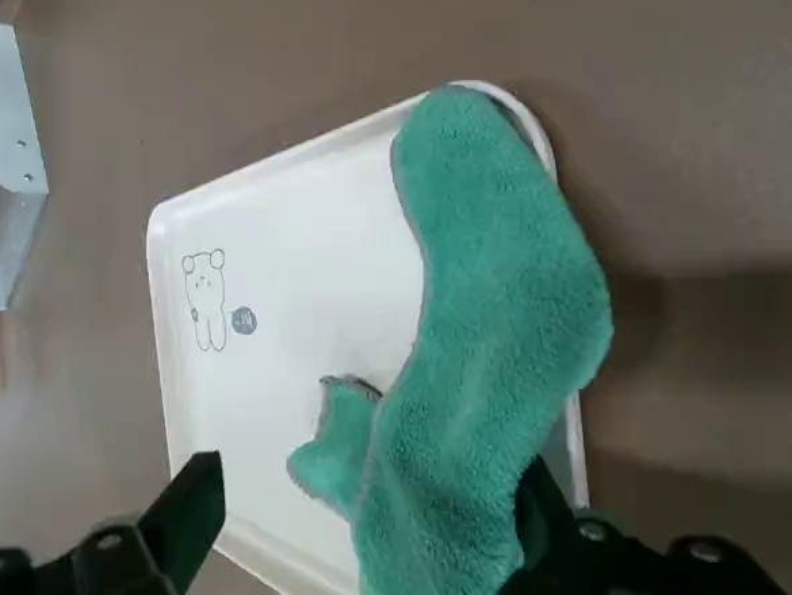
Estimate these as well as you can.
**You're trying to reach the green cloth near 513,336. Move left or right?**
right

